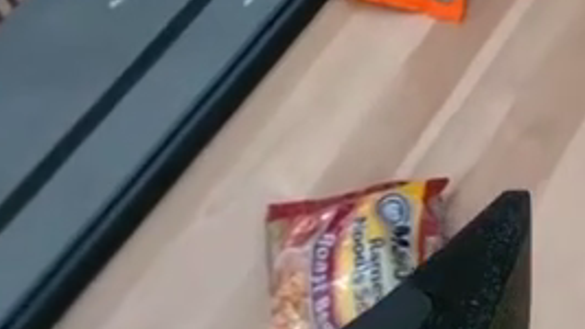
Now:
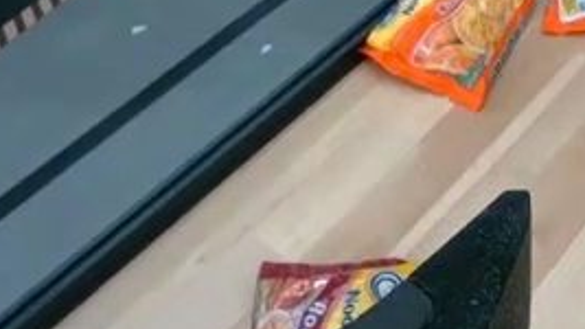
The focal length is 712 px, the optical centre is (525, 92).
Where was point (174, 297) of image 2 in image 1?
[189, 251]
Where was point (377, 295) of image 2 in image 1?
[384, 219]
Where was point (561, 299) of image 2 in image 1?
[569, 195]
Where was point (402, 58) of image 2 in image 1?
out of view
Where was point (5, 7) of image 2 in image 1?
out of view
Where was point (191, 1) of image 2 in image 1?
out of view
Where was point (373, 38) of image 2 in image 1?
out of view
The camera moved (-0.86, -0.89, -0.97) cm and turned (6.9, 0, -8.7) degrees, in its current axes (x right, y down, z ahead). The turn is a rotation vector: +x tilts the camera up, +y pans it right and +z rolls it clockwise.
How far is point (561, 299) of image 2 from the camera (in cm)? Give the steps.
Match in image 1: (569, 195)
Lens distortion: small
Without the rotation = (569, 195) rotated by (-6.9, 0, 8.7) degrees = (547, 290)
Parallax in x = 547 - 561 = -14 px
Pixels from centre = 547 - 525 = 22 px
Depth = (focal length · move right - pixels from centre · move ahead) / parallax = (712 · (-0.86) - 22 · (-0.97)) / (-14) = (-612.32 - (-21.34)) / (-14) = -590.98 / (-14) = 42.2 cm
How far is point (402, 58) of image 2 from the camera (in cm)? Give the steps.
Match in image 1: out of view, so can't triangulate
Depth ≈ 54.9 cm
